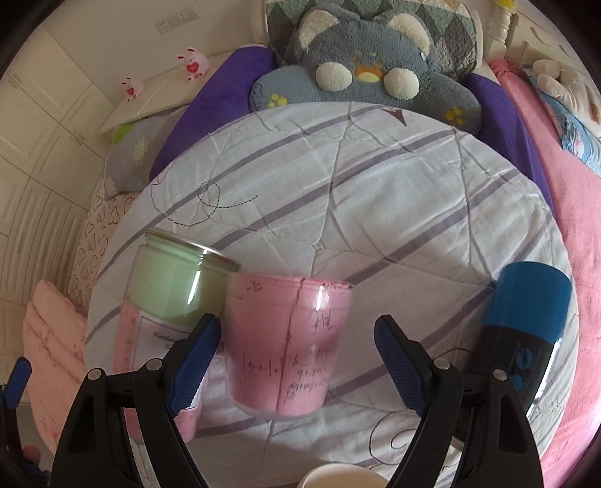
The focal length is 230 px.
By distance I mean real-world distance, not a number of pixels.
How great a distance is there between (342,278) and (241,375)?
0.283 feet

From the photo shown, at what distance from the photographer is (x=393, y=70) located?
0.400 m

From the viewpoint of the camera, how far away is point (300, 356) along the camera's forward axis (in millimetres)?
88

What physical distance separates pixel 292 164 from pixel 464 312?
0.170 m

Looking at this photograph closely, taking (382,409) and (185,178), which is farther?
(185,178)

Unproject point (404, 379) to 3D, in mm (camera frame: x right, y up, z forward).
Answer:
(42, -48, 75)

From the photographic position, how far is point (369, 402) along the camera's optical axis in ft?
0.401

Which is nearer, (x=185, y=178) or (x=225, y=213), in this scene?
(x=225, y=213)

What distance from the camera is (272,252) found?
160 millimetres

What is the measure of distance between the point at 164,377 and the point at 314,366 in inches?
2.40

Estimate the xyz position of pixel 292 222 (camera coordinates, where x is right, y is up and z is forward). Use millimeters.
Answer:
(-3, 25, 163)

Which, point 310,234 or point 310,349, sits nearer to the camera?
point 310,349

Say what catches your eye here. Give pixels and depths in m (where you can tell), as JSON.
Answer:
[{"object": "green-and-pink jar", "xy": [168, 296], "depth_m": 0.101}, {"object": "blue-and-black can", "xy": [522, 330]}, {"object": "pink cup", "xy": [287, 345], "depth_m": 0.087}, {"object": "round quilted tabletop", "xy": [376, 210], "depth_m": 0.154}]

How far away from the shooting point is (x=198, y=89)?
2.188ft

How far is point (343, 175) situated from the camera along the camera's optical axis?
16.5 cm

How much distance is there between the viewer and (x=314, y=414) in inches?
4.97

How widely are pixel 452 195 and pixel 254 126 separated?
7.37 inches

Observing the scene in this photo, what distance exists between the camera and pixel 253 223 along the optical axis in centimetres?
16.8
